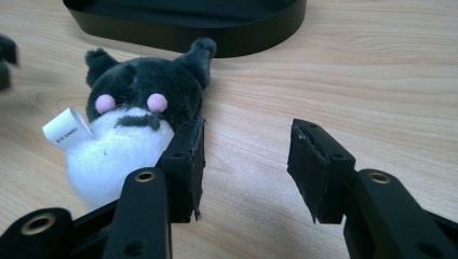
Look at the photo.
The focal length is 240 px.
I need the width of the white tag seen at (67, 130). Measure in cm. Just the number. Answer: 1.5
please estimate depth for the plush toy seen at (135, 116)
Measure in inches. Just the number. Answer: 4.6
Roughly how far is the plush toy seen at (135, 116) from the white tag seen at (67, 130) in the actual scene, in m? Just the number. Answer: 0.029
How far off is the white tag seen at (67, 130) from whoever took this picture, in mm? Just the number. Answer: 97
